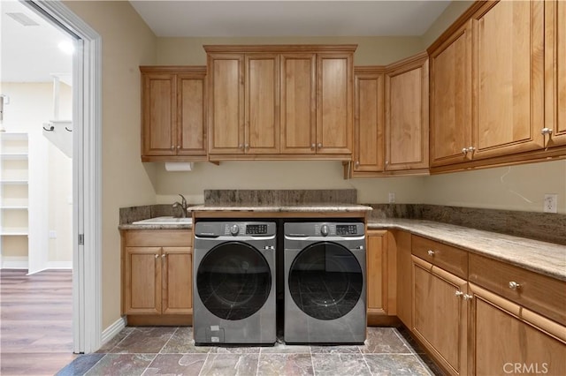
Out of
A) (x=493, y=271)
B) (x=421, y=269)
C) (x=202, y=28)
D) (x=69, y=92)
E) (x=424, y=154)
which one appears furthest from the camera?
(x=69, y=92)

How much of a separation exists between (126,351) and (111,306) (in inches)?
15.1

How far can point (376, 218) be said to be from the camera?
299cm

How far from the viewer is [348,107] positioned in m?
2.63

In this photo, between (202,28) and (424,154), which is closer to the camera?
(424,154)

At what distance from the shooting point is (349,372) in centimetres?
187

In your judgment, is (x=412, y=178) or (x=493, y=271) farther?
(x=412, y=178)

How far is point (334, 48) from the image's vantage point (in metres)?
2.60

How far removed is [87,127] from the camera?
2072mm

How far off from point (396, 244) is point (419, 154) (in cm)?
83

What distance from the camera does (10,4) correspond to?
2.41 meters

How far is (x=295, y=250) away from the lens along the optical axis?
7.15 feet

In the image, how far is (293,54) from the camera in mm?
2590

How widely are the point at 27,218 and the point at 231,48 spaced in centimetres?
426

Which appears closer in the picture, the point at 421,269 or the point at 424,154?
the point at 421,269

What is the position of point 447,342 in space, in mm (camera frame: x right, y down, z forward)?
(977, 919, 1693)

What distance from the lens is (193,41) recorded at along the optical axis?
3123mm

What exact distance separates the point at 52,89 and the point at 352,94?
4.50 m

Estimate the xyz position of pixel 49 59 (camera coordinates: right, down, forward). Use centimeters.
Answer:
(-288, -159, 351)

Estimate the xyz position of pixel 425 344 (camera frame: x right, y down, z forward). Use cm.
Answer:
(97, 107, 193)

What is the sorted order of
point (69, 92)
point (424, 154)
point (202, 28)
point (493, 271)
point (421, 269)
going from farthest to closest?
point (69, 92)
point (202, 28)
point (424, 154)
point (421, 269)
point (493, 271)

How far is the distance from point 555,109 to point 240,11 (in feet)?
8.23

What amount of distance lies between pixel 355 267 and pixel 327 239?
1.00ft
